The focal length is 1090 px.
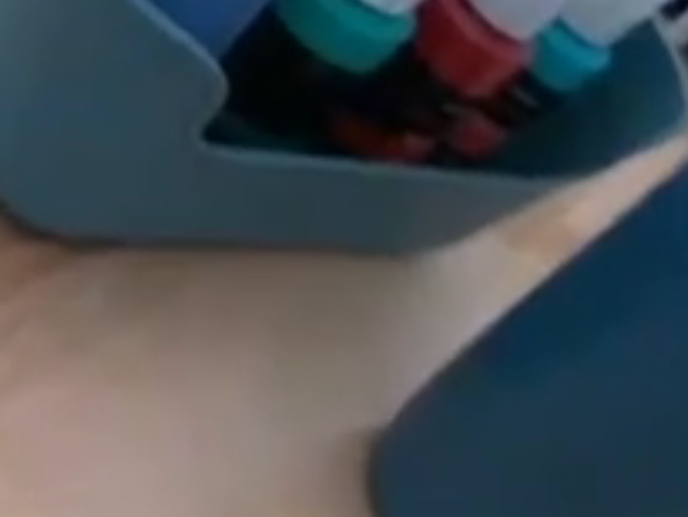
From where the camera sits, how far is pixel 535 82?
307 mm

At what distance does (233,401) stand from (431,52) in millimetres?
98

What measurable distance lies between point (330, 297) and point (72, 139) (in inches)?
4.36

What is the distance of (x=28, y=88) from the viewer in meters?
0.230

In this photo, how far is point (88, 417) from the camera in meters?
0.242

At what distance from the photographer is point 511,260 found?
401 millimetres

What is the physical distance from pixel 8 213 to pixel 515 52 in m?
0.130

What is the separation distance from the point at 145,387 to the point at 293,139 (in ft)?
0.239

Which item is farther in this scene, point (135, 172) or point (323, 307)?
point (323, 307)

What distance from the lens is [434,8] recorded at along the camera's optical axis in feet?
0.924

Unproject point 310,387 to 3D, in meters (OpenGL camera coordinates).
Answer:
(-0.010, -0.035, -0.298)

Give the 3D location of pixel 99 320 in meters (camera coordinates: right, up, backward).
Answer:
(-0.060, -0.015, -0.261)

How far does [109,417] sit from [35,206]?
53 mm

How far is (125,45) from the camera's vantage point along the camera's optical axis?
0.701 feet

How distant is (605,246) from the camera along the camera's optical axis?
0.802ft

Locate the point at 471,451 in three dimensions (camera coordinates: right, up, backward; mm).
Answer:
(28, -45, -260)

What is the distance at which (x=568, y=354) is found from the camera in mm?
242

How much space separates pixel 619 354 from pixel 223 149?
94mm

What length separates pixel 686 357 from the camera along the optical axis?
0.722ft
